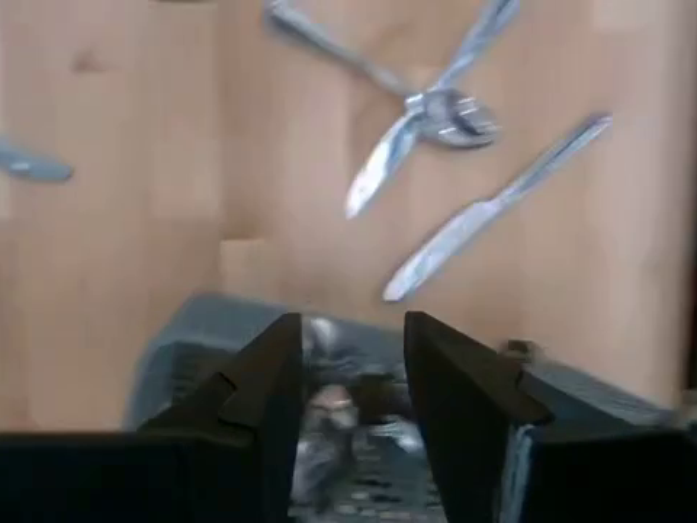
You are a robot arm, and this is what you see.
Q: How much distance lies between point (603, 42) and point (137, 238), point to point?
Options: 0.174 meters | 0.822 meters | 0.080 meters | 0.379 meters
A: 0.379 meters
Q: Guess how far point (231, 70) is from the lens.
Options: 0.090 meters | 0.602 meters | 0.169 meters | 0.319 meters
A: 0.319 meters
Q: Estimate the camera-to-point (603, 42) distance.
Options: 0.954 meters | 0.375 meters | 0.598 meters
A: 0.375 meters
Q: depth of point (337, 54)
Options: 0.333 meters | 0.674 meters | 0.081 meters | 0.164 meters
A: 0.333 meters
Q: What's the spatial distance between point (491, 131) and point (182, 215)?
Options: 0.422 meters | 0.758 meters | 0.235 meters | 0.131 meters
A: 0.235 meters
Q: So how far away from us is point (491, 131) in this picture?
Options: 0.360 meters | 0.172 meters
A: 0.360 meters
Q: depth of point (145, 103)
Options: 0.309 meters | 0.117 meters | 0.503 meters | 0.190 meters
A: 0.309 meters
